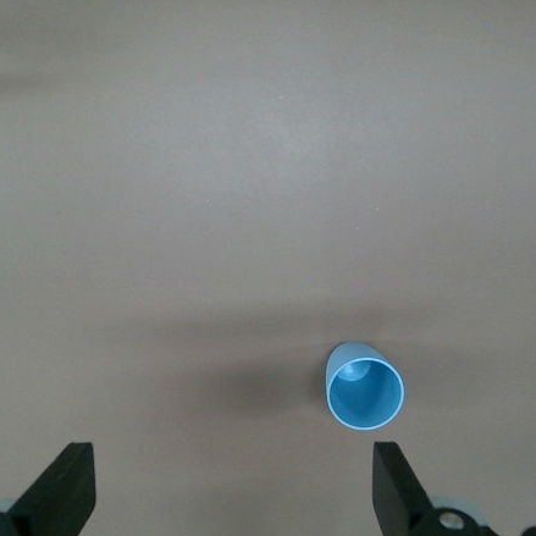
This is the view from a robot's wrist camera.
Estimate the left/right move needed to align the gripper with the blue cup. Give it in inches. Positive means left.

-5.1

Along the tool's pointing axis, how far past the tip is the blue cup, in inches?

15.3

